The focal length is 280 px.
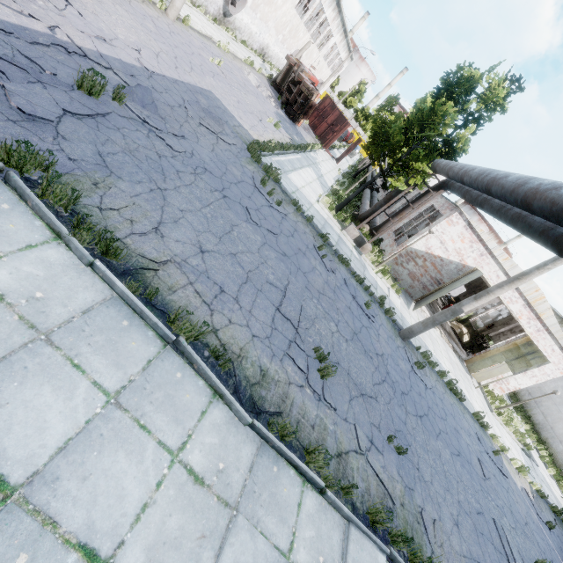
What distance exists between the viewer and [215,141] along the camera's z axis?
9.28 m

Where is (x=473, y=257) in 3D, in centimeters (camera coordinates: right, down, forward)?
(1102, -139, 1614)

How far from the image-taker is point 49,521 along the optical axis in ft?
7.70

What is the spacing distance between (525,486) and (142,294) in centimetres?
1887

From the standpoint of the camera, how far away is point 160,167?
626cm

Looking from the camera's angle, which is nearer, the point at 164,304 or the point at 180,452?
the point at 180,452

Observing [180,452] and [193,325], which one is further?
[193,325]

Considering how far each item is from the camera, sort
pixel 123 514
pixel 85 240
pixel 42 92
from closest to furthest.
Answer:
pixel 123 514, pixel 85 240, pixel 42 92

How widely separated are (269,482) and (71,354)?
3.08m

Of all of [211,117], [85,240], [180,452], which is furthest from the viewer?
[211,117]

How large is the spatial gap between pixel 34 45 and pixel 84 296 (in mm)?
5676

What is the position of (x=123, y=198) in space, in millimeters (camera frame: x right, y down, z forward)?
(-2741, -1443, 4887)

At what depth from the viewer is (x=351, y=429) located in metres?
6.00

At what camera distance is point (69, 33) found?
21.4 ft

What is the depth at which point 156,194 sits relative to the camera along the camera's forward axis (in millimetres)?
5637

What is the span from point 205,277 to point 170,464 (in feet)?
9.96

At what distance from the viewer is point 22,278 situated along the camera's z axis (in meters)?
3.17

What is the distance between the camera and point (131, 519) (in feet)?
8.92

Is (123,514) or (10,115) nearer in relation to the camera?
(123,514)

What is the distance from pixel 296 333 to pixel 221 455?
10.5 feet

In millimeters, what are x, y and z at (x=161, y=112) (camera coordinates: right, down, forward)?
(-3291, -4641, 7715)

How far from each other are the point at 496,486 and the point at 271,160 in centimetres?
1572

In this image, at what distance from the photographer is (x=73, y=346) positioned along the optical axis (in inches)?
125
